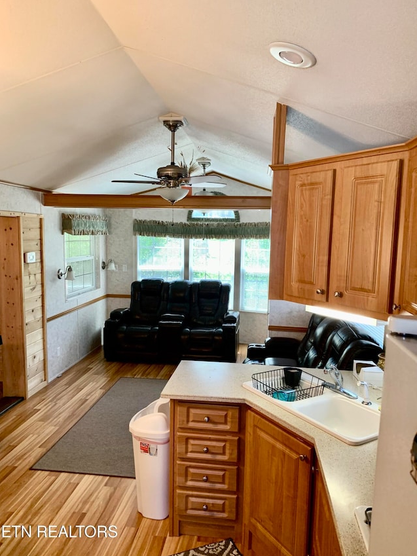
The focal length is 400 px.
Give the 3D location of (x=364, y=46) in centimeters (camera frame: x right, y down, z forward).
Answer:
(53, -79, 137)

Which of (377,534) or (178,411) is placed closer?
(377,534)

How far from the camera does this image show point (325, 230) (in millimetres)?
2093

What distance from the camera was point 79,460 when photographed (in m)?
3.41

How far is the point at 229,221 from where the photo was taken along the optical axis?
7062 mm

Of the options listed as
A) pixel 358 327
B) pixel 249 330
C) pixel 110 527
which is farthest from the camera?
pixel 249 330

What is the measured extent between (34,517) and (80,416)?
1.53 m

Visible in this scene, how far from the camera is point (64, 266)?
5.71 meters

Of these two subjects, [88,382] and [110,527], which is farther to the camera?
[88,382]

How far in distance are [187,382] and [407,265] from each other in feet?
4.92

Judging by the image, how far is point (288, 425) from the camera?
2.01 metres

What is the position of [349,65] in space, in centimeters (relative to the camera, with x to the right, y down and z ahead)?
(54, -81, 154)

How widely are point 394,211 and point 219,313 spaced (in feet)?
16.3

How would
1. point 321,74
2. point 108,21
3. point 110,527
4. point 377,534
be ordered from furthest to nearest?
point 110,527, point 108,21, point 321,74, point 377,534

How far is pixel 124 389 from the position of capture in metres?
5.06

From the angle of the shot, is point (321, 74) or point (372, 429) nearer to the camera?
point (321, 74)

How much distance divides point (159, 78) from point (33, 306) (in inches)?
124

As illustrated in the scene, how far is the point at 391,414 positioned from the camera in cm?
74

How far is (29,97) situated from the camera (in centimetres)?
260

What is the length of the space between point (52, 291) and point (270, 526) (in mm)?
4126

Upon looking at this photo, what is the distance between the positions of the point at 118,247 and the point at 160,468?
5.29 metres

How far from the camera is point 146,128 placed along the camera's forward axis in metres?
4.00

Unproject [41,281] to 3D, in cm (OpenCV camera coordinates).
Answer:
(-205, 5, 495)
